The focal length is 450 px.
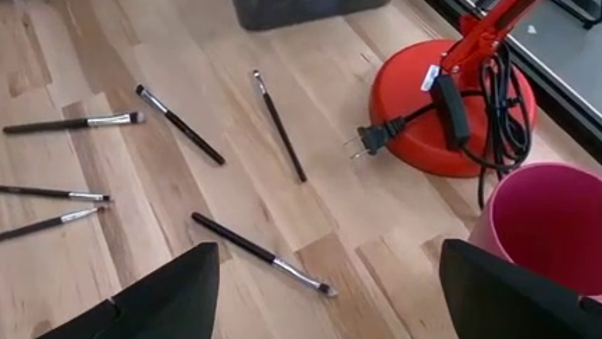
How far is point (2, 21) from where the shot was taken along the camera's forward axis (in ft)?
1.71

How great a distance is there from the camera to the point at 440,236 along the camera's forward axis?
0.36m

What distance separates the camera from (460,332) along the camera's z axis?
0.315 ft

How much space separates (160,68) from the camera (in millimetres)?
474

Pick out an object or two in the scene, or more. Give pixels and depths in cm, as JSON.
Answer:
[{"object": "brushes", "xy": [175, 124], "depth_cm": 42.8}, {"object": "cup", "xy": [562, 232], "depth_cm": 27.2}]

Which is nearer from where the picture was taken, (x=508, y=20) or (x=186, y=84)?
(x=508, y=20)

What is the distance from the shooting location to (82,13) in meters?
0.53

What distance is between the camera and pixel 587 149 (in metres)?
0.40

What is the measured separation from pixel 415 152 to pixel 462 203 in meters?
0.06

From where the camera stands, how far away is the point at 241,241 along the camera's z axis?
0.36 meters

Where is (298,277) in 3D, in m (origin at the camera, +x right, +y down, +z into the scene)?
(-0.002, 0.083, 0.345)

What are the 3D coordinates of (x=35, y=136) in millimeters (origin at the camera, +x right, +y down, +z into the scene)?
(-256, -31, 430)

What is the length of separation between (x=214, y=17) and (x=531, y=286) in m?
0.50

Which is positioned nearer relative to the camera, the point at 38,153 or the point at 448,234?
the point at 448,234

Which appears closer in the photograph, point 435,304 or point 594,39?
point 435,304

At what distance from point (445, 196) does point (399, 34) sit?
201 millimetres

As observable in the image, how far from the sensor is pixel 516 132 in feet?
1.20

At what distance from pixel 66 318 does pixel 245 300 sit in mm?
137
